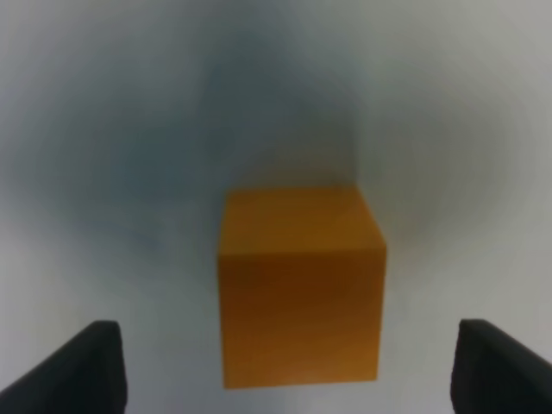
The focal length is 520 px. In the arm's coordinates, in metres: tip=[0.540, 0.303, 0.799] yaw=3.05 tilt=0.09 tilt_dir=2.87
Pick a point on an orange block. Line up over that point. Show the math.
Orange block: at (302, 252)
Going straight down, the gripper lands at: (294, 333)
Error right in the image ≈ 0.002 m
Error up in the image ≈ 0.021 m
Image right, in the arm's axes = (cos(yaw), sin(yaw)) = (cos(3.05), sin(3.05)) = (-0.996, 0.091)
Image up, in the arm's axes = (-sin(yaw), cos(yaw)) = (-0.091, -0.996)
Move = error right × image right + error up × image up = 0.002 × (-0.996, 0.091) + 0.021 × (-0.091, -0.996) = (-0.004, -0.021) m
New position = tip + move = (0.540, 0.303) + (-0.004, -0.021) = (0.536, 0.282) m
Distance to move = √((-0.004)² + (-0.021)²) = 0.021 m
Lined up already (within 0.02 m)? 0.021 ≥ 0.02, so no
